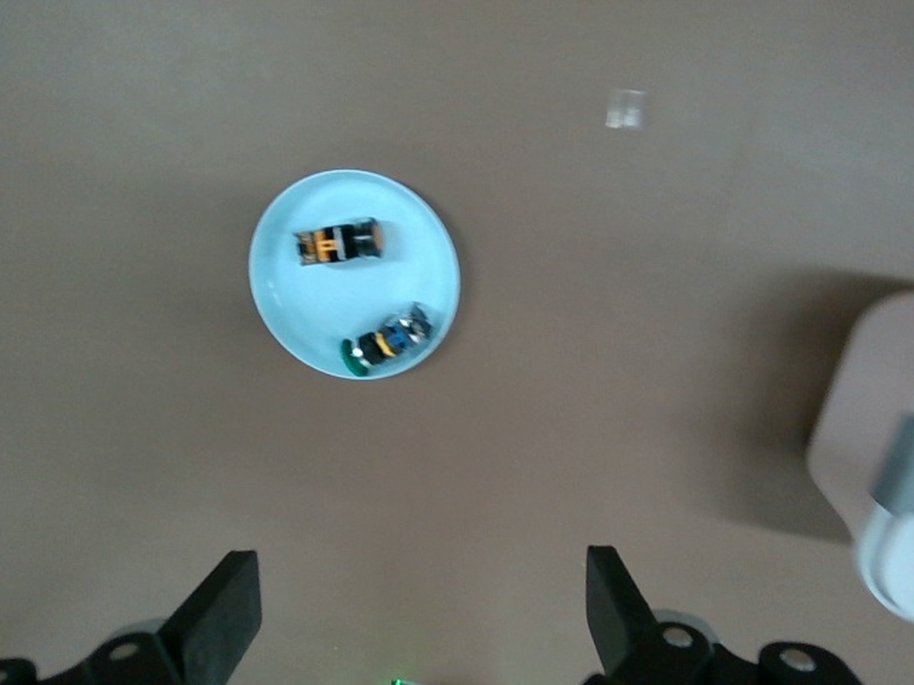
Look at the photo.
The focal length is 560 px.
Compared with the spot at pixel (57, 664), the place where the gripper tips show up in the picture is higher.
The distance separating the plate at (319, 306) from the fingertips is 381mm.
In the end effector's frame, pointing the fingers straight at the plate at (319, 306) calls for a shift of 122mm left and 71mm up.
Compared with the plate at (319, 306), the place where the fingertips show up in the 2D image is lower.
